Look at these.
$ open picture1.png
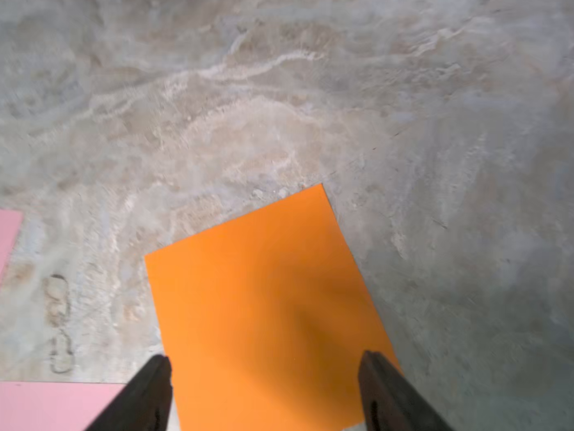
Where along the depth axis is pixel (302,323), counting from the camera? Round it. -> Looks like 16 cm.
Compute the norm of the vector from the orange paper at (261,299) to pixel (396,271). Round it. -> About 8 cm.
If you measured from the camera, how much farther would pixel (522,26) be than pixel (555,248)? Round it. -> About 4 cm further away.
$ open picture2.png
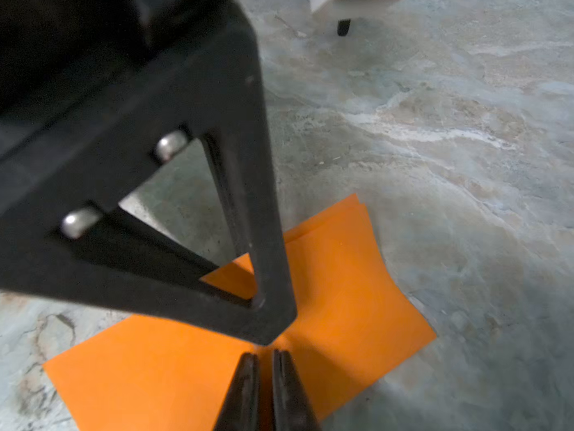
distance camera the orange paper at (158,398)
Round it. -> Depth: 9 cm.
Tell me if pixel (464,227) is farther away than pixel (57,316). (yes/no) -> yes
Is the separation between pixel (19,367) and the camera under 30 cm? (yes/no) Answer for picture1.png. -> yes
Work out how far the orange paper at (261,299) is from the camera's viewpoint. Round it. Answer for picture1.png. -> Somewhere near 16 cm.
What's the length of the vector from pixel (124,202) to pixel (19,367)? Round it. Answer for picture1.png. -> About 11 cm apart.
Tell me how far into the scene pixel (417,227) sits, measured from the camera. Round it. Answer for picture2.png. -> Close to 13 cm.
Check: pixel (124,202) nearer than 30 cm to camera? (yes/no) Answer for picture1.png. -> yes
